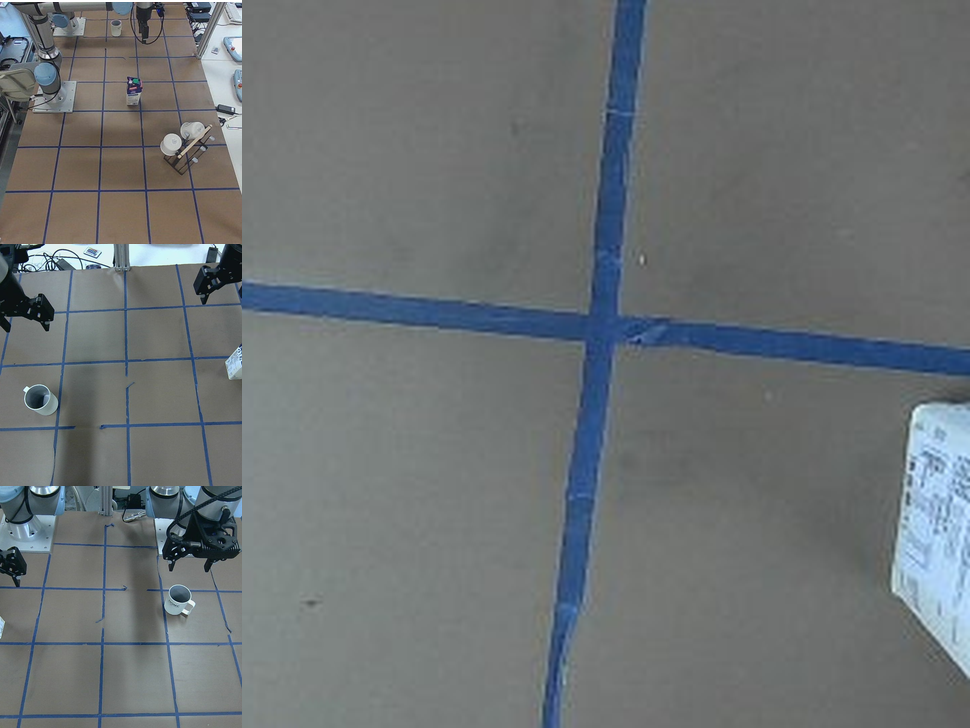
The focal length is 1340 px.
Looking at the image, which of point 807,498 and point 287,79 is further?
point 807,498

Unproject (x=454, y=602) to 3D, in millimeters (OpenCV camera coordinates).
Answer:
(-55, 86, 489)

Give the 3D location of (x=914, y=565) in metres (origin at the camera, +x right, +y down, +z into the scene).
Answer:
(0.108, 0.070, 0.474)

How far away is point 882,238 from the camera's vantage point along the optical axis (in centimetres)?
47.5

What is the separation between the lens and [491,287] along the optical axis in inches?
18.53

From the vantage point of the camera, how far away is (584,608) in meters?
0.492

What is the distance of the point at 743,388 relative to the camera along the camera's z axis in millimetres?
481

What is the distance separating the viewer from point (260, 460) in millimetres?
477

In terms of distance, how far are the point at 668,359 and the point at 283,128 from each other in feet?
0.515

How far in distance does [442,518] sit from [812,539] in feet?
0.440

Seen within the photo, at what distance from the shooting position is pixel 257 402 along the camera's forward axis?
47.3cm

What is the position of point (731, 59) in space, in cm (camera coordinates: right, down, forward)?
(4.4, -10.7, 46.1)

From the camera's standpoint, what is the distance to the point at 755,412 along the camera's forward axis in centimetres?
48.3

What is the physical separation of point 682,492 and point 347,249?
14.8 cm

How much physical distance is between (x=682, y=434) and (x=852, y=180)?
4.30 inches

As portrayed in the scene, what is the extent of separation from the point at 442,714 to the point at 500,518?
3.01 inches

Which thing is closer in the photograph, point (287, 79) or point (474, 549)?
point (287, 79)

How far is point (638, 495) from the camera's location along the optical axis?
0.486 meters

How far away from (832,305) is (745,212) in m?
0.046

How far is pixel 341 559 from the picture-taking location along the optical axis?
0.484 metres
